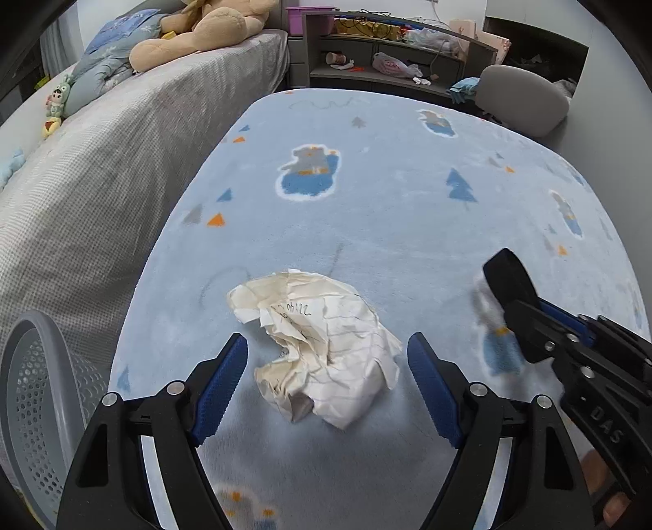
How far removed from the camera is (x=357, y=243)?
0.176 metres

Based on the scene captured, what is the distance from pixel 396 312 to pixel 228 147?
0.246m

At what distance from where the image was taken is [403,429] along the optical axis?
0.117 meters

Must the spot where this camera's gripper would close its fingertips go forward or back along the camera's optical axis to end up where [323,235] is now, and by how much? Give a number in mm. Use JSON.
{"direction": "forward", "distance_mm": 49}

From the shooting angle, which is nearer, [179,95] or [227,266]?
[227,266]

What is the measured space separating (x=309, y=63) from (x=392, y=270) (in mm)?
1101

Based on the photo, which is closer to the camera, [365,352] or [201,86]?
[365,352]

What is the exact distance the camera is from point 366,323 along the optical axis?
4.45 inches

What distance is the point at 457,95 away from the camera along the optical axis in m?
0.651

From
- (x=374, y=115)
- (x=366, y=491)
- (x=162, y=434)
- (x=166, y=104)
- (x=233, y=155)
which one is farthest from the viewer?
(x=166, y=104)

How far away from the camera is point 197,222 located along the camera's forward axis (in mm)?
186

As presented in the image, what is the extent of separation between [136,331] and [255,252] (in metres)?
0.108

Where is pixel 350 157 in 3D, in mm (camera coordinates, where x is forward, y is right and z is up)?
(228, 23, 120)

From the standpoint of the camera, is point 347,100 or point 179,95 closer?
point 347,100

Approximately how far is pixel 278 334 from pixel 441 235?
5.74 inches

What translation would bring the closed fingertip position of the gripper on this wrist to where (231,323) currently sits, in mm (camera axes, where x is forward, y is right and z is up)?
(15, -59, 7)

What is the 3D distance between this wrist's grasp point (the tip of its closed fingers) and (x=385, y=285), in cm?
5.7

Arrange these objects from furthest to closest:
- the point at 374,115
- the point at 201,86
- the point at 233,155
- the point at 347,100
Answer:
the point at 201,86
the point at 347,100
the point at 374,115
the point at 233,155

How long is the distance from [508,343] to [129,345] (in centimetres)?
27.0

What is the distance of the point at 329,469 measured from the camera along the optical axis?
10.6 centimetres

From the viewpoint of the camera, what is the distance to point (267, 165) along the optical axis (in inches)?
8.70

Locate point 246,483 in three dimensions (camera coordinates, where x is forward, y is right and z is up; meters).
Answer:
(0.099, -0.045, -0.114)

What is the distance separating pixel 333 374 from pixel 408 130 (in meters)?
0.300

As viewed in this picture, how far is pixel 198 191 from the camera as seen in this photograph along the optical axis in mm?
205

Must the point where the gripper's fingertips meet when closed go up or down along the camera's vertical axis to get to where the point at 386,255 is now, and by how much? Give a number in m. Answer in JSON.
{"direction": "up", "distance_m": 0.051}

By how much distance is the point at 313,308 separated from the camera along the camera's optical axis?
0.380 feet

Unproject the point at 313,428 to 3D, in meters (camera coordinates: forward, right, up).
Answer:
(0.118, -0.007, -0.081)
